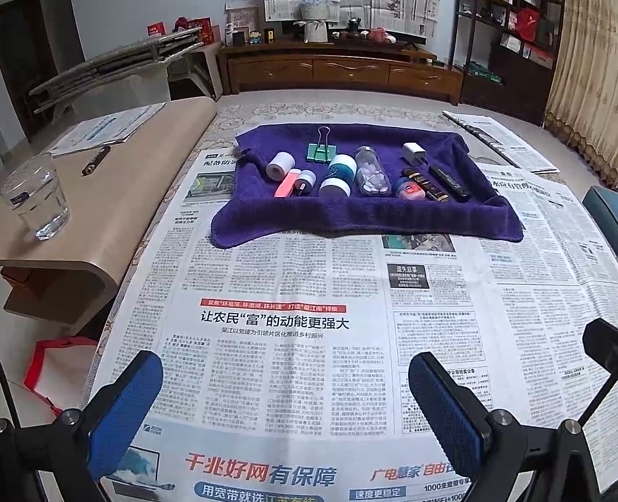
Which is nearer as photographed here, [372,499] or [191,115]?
[372,499]

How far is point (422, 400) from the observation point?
0.094 metres

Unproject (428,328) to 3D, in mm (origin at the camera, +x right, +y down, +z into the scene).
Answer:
(110, 68, 248)

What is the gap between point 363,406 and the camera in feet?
0.661

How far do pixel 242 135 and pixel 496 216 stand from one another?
38.5 centimetres

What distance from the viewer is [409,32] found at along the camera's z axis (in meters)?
1.690

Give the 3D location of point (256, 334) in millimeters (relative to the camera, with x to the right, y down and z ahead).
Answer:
(-44, 71, 243)

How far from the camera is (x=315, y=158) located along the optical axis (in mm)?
422

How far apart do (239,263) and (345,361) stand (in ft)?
0.476

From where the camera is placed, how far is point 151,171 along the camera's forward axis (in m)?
0.365

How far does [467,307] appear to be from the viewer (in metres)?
0.262

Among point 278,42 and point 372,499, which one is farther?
point 278,42

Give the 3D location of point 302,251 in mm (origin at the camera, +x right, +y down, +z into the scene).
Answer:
(-7, 1, 308)

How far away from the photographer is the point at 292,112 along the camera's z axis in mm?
584

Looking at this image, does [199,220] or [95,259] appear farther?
[199,220]

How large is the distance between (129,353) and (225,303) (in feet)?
0.346

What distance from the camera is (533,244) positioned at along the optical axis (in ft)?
1.072

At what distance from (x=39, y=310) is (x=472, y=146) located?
90.0 cm

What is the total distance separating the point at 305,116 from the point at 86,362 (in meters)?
0.637

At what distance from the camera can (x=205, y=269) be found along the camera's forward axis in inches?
11.46

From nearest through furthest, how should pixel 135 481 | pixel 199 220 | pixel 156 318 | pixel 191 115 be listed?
pixel 135 481 < pixel 156 318 < pixel 199 220 < pixel 191 115

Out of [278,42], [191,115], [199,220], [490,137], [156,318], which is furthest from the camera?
[278,42]

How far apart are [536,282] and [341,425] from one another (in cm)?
28.6
